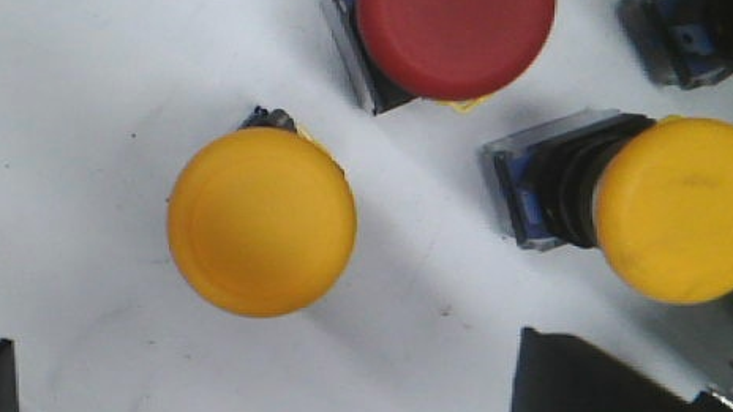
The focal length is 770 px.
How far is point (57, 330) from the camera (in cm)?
22.9
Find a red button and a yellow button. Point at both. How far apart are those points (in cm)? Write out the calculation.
Red button: at (455, 3), depth ≈ 14.8 cm
Yellow button: at (261, 204), depth ≈ 15.2 cm
Offset in the image plane ≈ 5.3 cm
Depth offset = 15.2 − 14.8 = 0.4 cm
Total distance = √(offset in the image plane² + depth offset²) = √(5.3² + 0.4²) = 5.3 cm
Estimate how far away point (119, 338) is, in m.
0.230
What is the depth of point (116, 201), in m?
0.225
